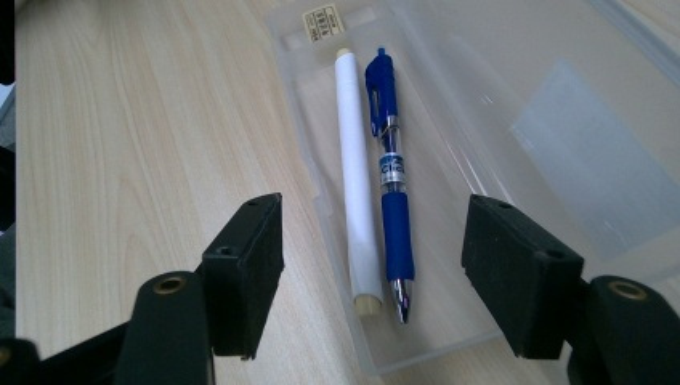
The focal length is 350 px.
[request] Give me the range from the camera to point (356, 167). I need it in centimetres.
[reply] 16.3 centimetres
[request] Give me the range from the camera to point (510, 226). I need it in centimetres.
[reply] 7.8 centimetres
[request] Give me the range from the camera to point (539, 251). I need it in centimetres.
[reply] 6.9 centimetres
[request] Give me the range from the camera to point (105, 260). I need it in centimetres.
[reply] 18.4 centimetres
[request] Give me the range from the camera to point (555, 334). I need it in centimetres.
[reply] 7.0 centimetres
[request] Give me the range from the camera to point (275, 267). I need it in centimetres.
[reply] 8.9 centimetres
